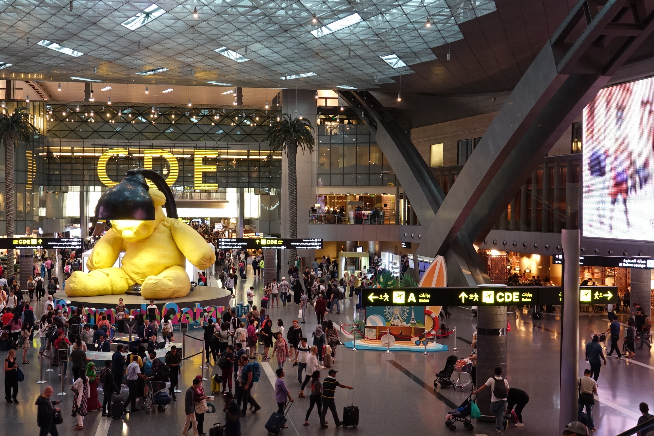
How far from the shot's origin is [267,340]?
20288mm

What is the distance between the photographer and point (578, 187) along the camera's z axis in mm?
29165

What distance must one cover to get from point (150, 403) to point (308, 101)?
32.3 meters

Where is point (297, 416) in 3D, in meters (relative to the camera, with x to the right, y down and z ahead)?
(-0.59, 3.88, 14.39)

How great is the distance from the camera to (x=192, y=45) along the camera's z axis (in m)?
28.0

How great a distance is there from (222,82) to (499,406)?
2724 cm

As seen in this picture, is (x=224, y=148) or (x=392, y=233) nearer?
(x=392, y=233)

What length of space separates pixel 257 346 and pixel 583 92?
1073cm

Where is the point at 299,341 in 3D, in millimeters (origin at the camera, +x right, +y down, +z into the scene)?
(-735, 3262, 19344)

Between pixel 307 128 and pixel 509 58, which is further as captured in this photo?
pixel 307 128

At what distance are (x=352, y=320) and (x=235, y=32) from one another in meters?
11.3

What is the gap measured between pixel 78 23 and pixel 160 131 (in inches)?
1322

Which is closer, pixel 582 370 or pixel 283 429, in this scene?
pixel 283 429

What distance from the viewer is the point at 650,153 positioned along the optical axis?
23760mm

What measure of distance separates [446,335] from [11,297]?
17112 millimetres

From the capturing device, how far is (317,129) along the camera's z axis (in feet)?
157

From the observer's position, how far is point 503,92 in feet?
120

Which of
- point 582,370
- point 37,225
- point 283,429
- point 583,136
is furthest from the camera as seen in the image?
point 37,225

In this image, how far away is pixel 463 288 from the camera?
1371 cm

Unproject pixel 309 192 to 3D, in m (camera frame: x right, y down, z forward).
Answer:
(-1.17, -1.65, 47.02)

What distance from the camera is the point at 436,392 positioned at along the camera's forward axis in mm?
16424

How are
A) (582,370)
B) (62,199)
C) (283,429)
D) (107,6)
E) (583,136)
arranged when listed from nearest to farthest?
(283,429) < (582,370) < (107,6) < (583,136) < (62,199)

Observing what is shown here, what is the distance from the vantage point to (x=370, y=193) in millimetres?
49591
